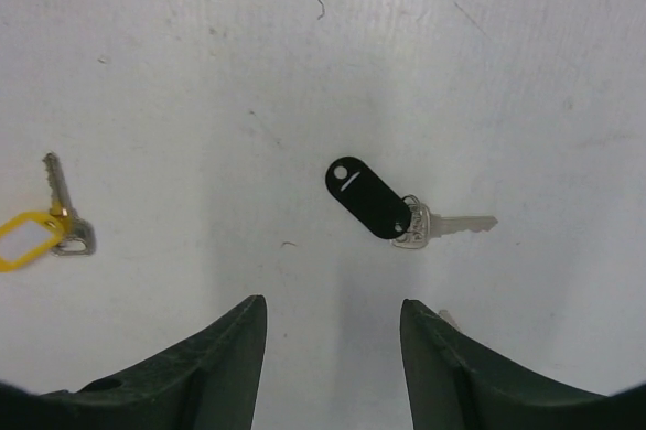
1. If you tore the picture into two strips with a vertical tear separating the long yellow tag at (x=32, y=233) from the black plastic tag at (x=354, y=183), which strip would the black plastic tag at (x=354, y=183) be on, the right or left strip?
right
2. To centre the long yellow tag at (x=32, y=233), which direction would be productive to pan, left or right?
left
